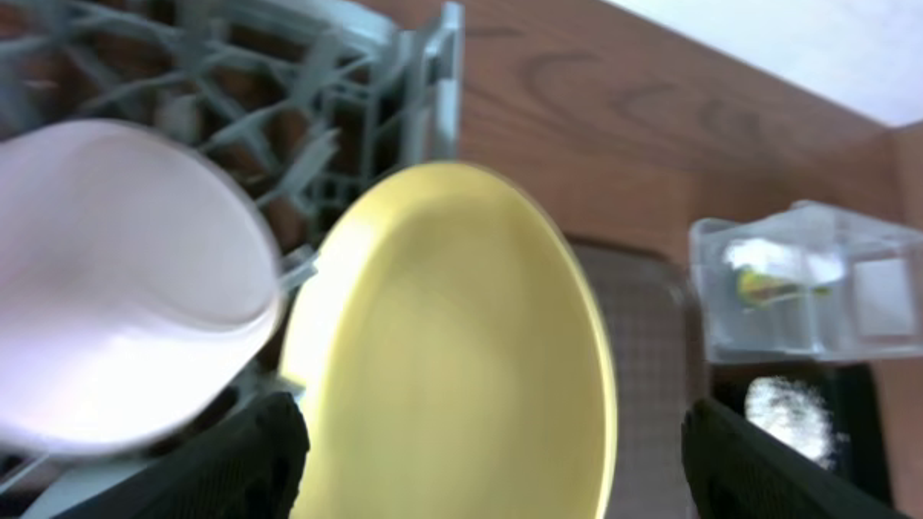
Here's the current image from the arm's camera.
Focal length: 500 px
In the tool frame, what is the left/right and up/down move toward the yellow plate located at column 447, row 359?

Left by 0.019 metres, then down by 0.064 metres

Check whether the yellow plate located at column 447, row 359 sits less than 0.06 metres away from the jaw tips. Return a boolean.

False

